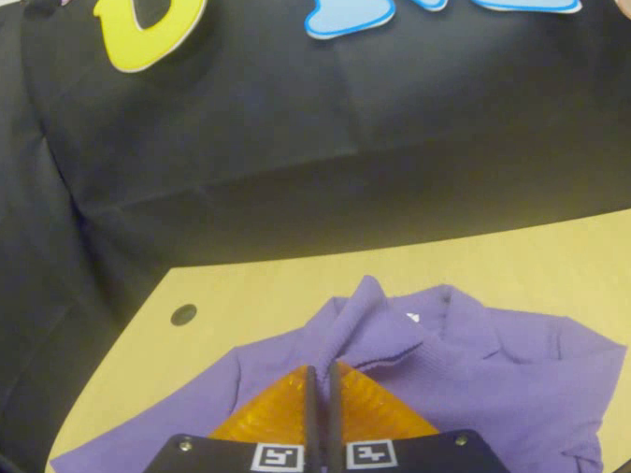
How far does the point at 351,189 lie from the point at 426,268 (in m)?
0.172

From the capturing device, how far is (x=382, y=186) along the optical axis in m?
0.425

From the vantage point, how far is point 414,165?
0.391m

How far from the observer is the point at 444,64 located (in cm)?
29.2

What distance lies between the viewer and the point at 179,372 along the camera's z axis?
1.159ft

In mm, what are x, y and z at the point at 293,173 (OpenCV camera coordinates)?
(-35, -110, 450)

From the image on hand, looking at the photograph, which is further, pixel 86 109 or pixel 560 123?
pixel 86 109

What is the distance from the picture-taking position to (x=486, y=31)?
0.789 ft

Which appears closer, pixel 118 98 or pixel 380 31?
pixel 380 31

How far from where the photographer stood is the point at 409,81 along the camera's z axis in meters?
0.320

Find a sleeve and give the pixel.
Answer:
[365, 311]

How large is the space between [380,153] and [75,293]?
89.1cm

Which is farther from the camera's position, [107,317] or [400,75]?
[107,317]

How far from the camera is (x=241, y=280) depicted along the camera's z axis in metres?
0.507

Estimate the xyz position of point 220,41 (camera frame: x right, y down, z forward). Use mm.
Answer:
(-147, -334, 347)

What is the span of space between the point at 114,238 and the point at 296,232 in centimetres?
54.7

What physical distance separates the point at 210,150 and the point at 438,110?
362mm

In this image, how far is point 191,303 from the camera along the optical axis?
0.498m
